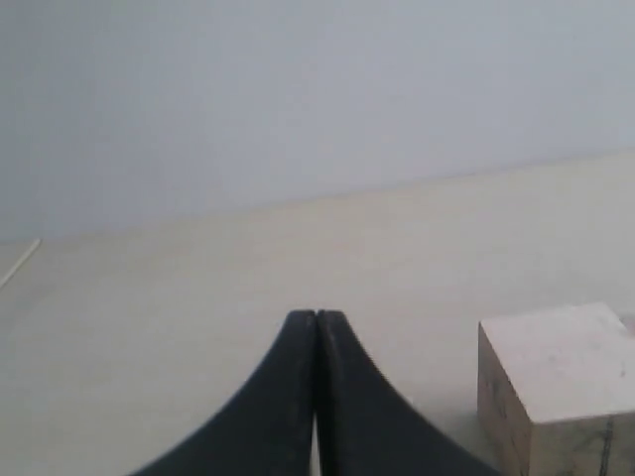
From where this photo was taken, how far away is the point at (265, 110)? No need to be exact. 60 centimetres
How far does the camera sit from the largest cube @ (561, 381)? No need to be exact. 25 centimetres
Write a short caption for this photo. A dark gripper points over a pale tabletop with a light-coloured block at the right.
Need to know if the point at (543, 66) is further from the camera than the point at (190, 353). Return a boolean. True
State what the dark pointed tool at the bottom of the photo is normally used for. It looks like a gripper, which is used for grasping and moving objects.
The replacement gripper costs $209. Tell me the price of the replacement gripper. The replacement gripper costs $209.
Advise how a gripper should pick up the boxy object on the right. Grip it gently by opposite sides.
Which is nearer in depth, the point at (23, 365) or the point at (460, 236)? The point at (23, 365)
